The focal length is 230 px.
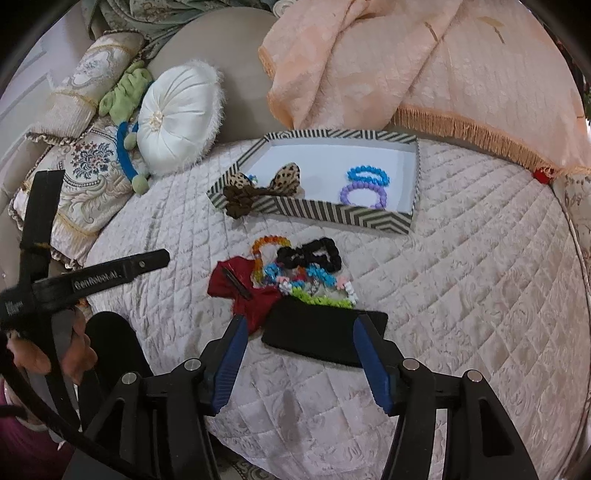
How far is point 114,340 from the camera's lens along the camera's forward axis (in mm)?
252

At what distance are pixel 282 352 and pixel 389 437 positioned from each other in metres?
0.13

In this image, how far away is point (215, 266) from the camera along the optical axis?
276 mm

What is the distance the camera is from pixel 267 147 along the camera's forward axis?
0.48 metres

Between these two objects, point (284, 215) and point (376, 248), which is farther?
point (284, 215)

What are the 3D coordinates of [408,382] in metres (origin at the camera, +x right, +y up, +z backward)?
(0.040, -0.043, -0.066)

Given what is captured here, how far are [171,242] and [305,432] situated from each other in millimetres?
365

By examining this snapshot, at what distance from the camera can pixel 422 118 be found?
0.34 metres

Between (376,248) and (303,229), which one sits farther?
(303,229)

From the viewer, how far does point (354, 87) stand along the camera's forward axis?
0.37 m

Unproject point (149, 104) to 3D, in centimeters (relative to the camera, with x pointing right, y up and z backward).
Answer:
(-47.8, 51.0, -48.8)

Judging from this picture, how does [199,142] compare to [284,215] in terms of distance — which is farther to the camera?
[199,142]

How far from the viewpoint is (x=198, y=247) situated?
0.34m

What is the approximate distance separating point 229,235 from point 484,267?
353 millimetres

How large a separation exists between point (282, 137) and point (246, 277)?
0.37 m

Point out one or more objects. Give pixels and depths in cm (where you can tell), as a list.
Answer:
- blue bead bracelet [368, 175]
- striped box [332, 214]: 28.2 cm
- black scrunchie [310, 253]: 24.7 cm
- red bow [229, 281]: 24.3 cm

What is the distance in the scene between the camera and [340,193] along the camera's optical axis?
1.075 feet

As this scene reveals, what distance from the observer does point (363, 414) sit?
6.04 inches
